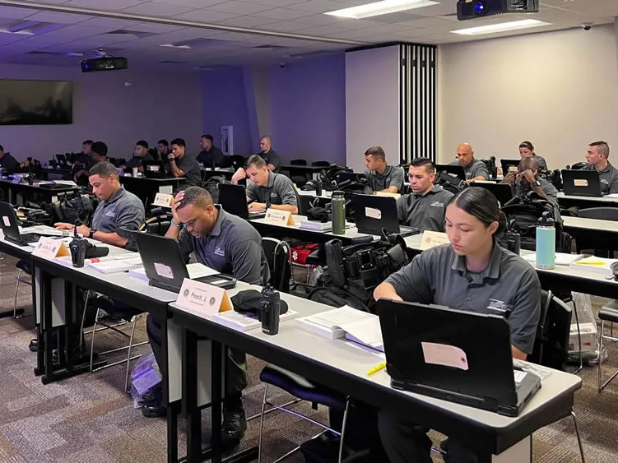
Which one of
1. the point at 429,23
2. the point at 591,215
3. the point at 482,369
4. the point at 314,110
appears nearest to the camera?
the point at 482,369

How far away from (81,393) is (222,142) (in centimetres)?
1169

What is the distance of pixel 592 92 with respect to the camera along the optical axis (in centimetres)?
891

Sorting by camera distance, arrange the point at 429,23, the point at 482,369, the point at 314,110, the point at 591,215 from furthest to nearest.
the point at 314,110, the point at 429,23, the point at 591,215, the point at 482,369

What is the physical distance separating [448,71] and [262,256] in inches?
324

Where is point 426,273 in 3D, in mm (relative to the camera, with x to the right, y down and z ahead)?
(448, 160, 2520)

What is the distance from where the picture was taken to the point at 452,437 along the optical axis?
1606 millimetres

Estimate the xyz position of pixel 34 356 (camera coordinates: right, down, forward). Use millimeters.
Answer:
(-1744, 794, 4245)

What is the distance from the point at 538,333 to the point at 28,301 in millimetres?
4552

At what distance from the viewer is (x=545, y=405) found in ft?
5.39

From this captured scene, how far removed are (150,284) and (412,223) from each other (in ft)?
7.36

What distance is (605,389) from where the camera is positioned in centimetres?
348

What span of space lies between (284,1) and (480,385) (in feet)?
19.3

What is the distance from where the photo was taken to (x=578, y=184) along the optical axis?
6399 millimetres

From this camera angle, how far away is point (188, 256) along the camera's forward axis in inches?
143

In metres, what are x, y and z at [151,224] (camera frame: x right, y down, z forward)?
(-1.17, -0.05, 4.94)

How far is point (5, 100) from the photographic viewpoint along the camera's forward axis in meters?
12.7

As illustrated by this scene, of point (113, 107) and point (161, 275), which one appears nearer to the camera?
point (161, 275)

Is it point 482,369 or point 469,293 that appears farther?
point 469,293

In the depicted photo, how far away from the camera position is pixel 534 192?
4203 mm

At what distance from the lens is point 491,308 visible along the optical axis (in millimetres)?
2238

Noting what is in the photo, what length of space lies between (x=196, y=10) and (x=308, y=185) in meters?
2.23

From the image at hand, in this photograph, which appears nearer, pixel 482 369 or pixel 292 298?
pixel 482 369
